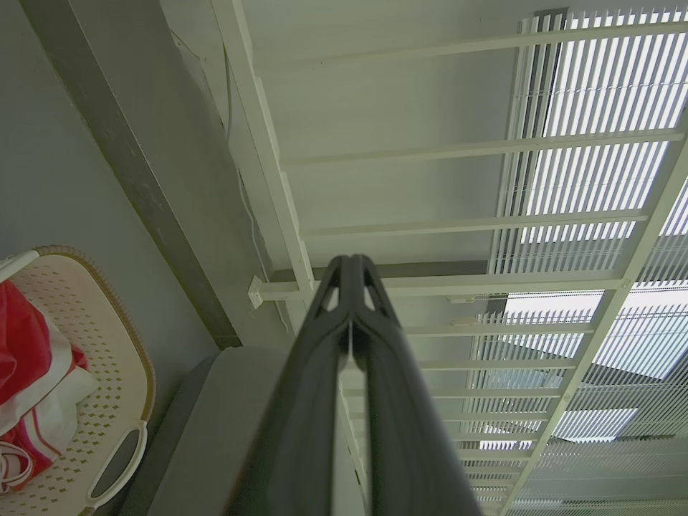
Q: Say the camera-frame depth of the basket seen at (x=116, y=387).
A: Close to 0.51 meters.
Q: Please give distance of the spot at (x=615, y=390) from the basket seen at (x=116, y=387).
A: Around 1.77 meters, point to point.
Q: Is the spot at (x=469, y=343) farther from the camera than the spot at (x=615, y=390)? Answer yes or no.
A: No
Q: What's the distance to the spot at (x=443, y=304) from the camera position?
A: About 1.19 meters from the camera.
